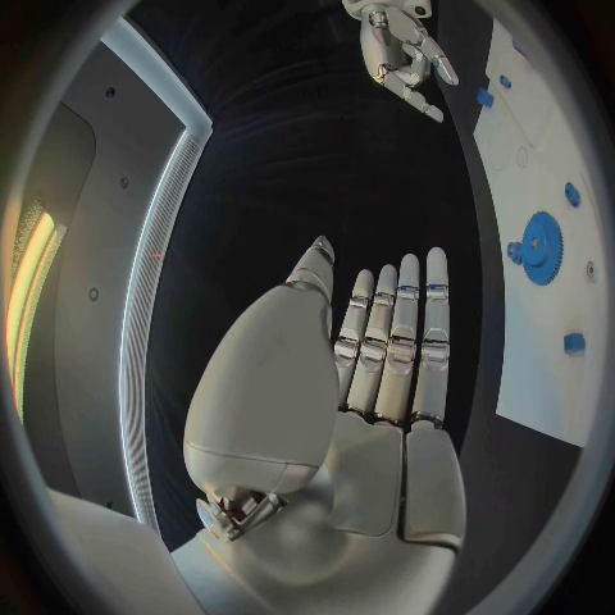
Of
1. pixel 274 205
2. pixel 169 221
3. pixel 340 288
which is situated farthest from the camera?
pixel 169 221

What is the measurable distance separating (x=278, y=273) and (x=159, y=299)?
894 millimetres

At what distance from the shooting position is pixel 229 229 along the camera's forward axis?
2.561ft

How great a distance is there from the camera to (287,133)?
2.634 ft

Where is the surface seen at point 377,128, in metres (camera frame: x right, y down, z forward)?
(0.336, -0.716, 0.661)

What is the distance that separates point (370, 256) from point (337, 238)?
131 millimetres

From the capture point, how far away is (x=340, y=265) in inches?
23.26

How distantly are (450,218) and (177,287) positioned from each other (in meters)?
1.355

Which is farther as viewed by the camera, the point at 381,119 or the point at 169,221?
the point at 169,221

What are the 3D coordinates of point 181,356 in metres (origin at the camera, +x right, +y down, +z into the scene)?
(-0.670, 0.205, 0.756)

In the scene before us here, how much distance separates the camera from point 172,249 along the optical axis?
0.930 metres

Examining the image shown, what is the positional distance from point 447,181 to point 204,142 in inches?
66.28

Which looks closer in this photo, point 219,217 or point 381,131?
point 381,131

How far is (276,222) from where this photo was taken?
703mm

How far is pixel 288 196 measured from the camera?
27.95 inches

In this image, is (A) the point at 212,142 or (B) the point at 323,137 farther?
(A) the point at 212,142

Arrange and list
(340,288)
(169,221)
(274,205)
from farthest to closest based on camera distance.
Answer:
(169,221) > (274,205) > (340,288)

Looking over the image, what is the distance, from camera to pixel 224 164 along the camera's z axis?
91.4 centimetres

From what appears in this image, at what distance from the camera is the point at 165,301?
0.864 meters

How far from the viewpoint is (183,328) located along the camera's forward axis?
2.551 feet

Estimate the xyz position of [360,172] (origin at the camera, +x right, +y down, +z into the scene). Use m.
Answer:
(0.213, -0.456, 0.637)

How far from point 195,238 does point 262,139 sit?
24.65 inches

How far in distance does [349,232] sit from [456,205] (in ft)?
1.516
